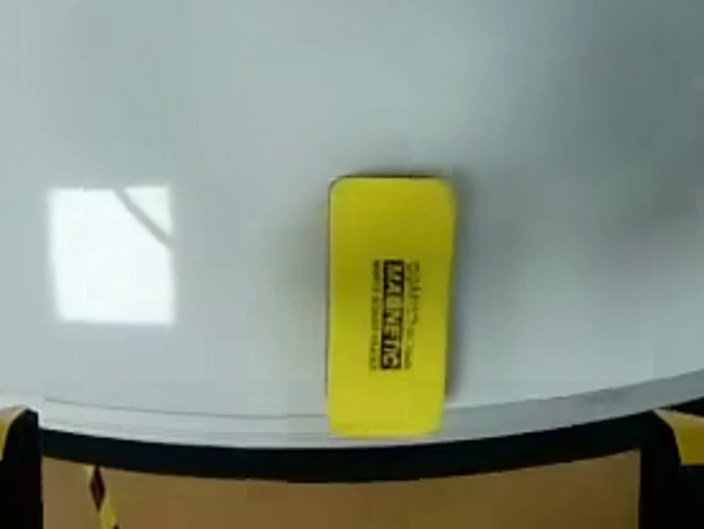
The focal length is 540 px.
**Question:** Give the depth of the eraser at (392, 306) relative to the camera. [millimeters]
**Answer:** ~212 mm

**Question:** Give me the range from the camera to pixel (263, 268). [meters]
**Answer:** ~0.234 m

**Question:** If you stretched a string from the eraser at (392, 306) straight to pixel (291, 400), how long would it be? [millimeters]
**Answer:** ~73 mm

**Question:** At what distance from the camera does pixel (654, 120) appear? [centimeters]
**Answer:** ~23.0 cm

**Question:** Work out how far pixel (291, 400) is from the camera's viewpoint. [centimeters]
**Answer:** ~24.5 cm

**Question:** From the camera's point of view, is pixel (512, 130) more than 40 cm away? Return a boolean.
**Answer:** false

